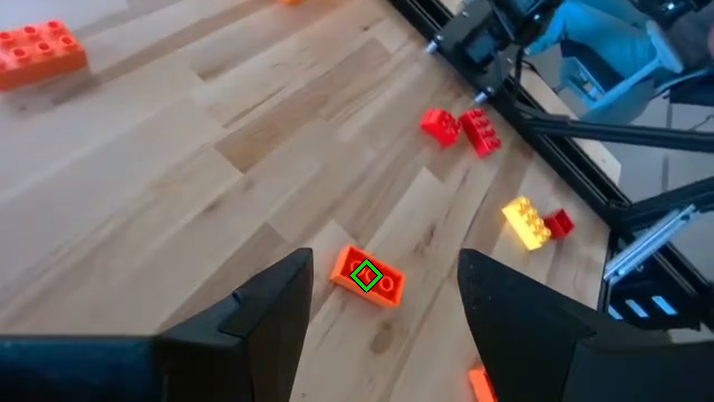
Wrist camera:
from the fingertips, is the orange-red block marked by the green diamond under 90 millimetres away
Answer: no
